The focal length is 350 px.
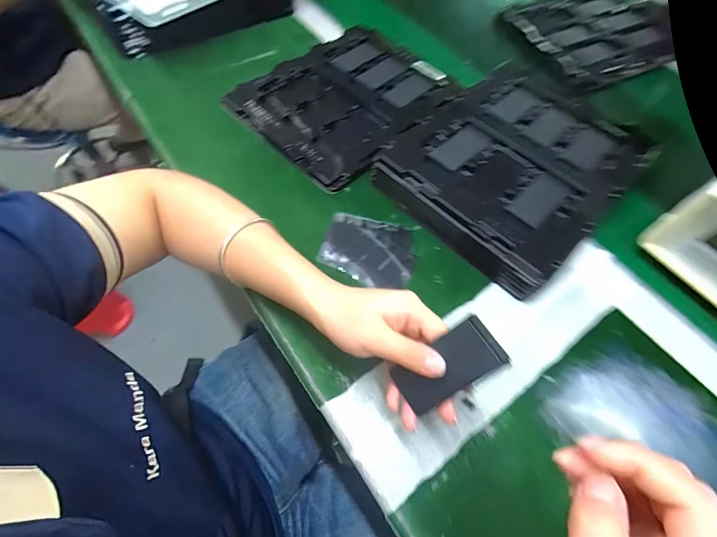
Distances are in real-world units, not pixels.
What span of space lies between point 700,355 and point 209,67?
2.402 feet

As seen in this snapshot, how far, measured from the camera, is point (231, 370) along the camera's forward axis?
1.674 ft

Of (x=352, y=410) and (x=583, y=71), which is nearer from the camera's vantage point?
(x=352, y=410)

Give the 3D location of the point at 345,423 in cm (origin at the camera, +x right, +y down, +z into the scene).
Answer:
(-1.1, 13.1, 29.2)

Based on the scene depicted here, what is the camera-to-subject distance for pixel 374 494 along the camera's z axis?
0.270 metres

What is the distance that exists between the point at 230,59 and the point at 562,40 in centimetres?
52.9

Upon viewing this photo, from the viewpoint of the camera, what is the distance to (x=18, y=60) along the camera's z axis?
2.477 feet

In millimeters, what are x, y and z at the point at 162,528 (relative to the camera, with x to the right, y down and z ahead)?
(-127, 169, 224)

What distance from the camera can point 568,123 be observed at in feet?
1.401

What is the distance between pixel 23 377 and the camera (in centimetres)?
19.0

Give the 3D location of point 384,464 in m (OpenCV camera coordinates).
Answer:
(0.021, 0.158, 0.279)

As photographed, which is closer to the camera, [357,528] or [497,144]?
[497,144]

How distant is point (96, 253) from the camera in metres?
0.249

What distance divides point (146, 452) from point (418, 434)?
0.667 feet

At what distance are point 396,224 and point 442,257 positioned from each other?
0.207ft

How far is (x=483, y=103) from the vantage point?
43.5 centimetres

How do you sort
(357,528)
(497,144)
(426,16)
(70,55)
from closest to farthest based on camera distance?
(497,144) < (357,528) < (70,55) < (426,16)

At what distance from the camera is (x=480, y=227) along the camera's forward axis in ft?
1.116

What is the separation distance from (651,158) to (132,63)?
0.727 m

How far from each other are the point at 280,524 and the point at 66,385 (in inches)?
11.98

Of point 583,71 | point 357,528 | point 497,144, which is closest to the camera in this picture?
point 497,144

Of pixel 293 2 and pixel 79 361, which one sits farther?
pixel 293 2

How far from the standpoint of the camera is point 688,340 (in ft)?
1.130
